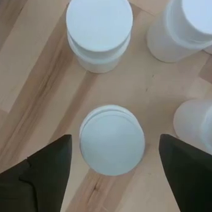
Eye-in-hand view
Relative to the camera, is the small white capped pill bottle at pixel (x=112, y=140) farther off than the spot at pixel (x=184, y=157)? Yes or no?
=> yes
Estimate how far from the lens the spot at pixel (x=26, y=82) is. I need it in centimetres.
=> 17.3 cm
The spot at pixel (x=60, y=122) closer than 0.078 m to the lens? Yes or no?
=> no
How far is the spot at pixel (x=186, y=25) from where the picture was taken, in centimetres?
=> 11.1 cm
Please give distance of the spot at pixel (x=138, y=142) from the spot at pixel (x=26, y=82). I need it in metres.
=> 0.117 m
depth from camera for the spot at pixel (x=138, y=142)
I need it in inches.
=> 4.3 in
